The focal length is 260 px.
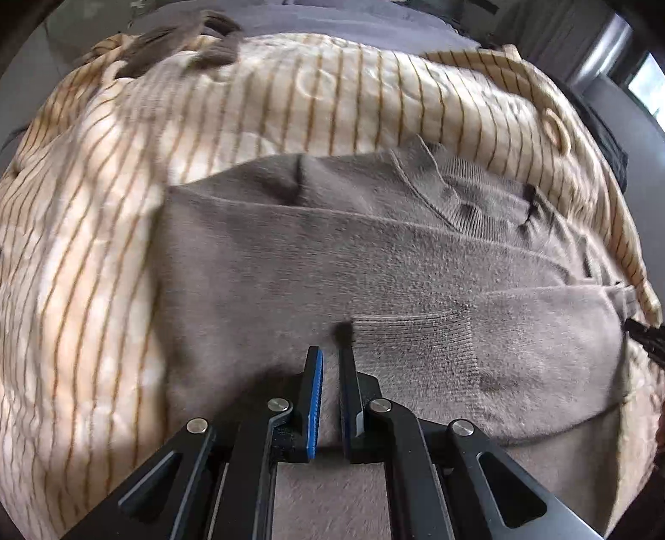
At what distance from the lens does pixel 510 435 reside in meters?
0.119

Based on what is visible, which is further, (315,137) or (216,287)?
(315,137)

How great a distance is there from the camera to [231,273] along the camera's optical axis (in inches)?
5.89

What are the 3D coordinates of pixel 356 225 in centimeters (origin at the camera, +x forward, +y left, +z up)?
(17.1, -1.6, 2.9)

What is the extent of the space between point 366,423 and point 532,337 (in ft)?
0.552

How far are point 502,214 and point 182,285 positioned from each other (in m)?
0.264

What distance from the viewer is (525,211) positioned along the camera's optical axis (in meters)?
0.214

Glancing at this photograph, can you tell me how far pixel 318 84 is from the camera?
0.193 metres

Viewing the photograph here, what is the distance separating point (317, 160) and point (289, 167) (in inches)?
0.90

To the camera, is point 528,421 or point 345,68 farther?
point 345,68

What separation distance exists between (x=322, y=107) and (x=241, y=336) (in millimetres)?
195

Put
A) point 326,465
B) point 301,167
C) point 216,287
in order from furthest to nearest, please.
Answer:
point 301,167 → point 216,287 → point 326,465

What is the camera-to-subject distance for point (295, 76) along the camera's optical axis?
19.0 cm

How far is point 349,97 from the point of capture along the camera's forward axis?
0.199 m

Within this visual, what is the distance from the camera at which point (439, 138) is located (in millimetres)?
213

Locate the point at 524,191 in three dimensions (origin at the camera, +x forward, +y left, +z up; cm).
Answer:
(22.5, -21.4, 9.2)

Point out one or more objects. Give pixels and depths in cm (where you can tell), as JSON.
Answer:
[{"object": "cream striped fleece blanket", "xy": [74, 251]}, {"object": "taupe knitted sweater", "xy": [372, 268], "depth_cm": 16.2}]

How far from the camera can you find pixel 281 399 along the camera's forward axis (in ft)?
0.254
